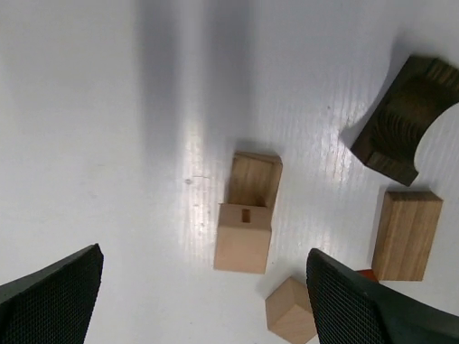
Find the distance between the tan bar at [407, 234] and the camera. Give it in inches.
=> ~8.6 in.
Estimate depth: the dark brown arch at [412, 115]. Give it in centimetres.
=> ~19.1 cm.
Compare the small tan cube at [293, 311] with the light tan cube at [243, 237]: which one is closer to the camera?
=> The light tan cube.
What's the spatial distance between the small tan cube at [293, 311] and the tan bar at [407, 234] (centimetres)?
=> ~8.7 cm.
